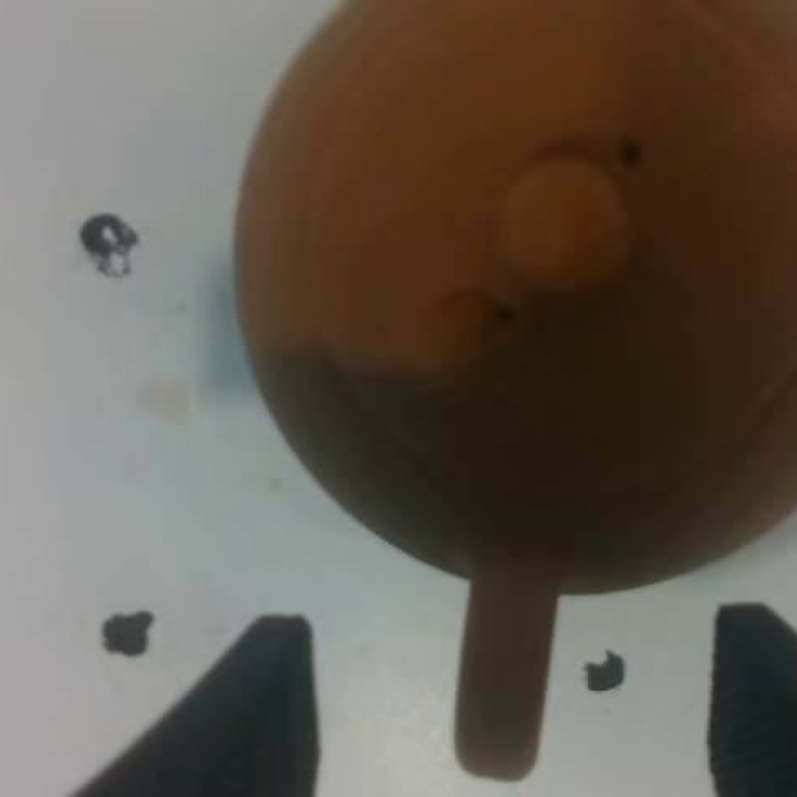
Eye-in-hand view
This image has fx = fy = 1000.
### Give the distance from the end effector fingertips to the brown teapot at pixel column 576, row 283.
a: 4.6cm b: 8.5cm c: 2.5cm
a

